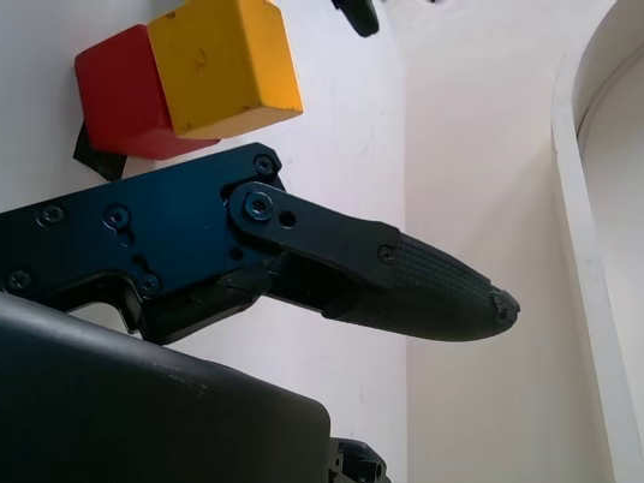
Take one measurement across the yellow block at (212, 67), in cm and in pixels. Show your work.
Actual size ≈ 5.9 cm
Edge pixels: (161, 80), (289, 49)
Size in pixels = √((289 − 161)² + (80 − 49)²) = 132 px
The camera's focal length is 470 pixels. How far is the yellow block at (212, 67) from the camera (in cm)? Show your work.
Depth = focal length × actual size ÷ size in pixels = 470 × 5.9 ÷ 132 = 21.0 cm
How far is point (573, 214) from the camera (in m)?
0.667
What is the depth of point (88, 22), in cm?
24.0
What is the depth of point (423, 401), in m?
0.705
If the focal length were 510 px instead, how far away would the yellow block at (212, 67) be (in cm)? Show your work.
Depth = focal length × actual size ÷ size in pixels = 510 × 5.9 ÷ 132 = 22.8 cm
